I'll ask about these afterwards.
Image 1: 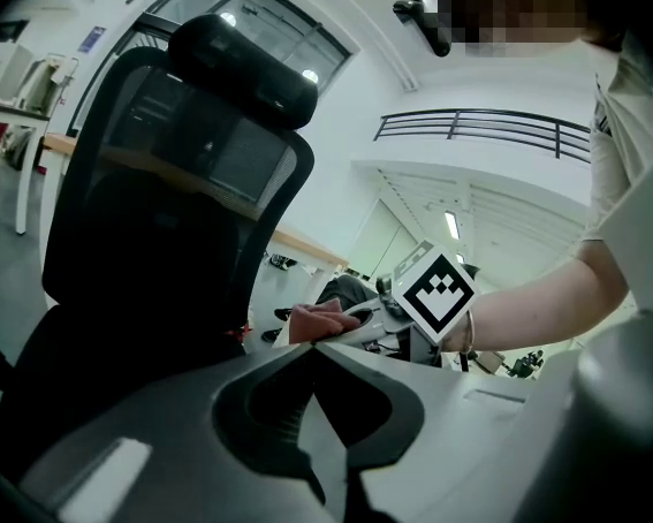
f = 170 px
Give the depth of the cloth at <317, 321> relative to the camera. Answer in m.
0.19 metres
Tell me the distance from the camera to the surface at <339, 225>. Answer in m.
3.58 metres
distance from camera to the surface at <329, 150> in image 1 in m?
2.77 metres
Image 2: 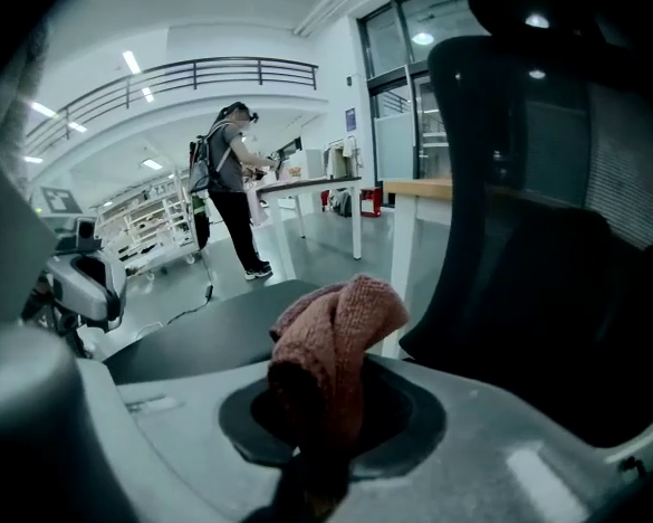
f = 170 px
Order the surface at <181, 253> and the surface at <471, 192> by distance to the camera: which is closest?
the surface at <471, 192>
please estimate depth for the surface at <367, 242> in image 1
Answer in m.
4.45 metres
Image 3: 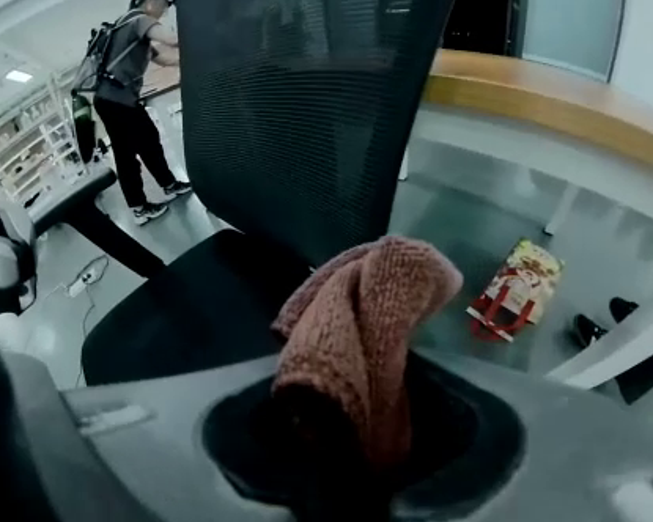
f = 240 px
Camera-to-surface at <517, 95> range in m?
0.10 metres
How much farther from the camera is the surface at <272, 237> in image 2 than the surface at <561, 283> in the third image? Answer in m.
1.91 metres
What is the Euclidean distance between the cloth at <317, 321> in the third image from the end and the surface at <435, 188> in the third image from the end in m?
3.63 metres
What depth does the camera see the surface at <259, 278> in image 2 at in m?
1.54 metres
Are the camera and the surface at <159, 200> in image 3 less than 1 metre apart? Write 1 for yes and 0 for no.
0
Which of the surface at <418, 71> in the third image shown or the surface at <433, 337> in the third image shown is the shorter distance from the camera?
the surface at <418, 71> in the third image shown
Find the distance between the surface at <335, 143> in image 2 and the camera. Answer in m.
3.01 metres
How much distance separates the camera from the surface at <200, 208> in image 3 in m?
1.54 metres
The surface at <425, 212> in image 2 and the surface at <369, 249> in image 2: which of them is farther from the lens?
the surface at <369, 249> in image 2
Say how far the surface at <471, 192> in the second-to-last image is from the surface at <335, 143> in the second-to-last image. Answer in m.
3.65 metres
